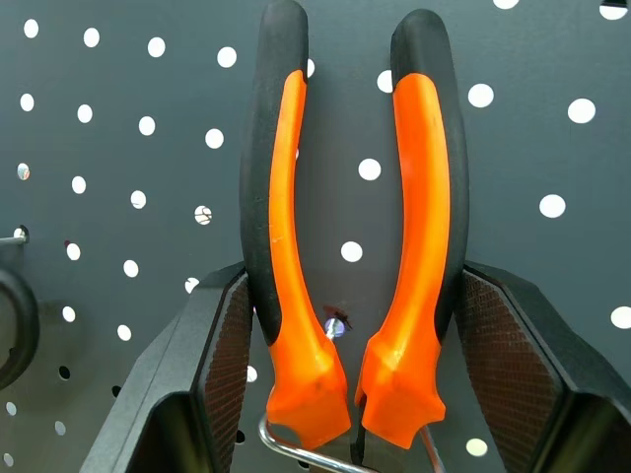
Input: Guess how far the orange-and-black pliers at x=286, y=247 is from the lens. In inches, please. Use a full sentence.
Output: Measured from the camera, the orange-and-black pliers at x=286, y=247 is 3.4in away.
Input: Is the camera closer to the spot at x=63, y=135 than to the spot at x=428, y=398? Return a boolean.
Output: False
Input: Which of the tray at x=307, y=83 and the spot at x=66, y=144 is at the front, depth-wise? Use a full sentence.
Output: I'd need a view that shows the tray, and this one doesn't.
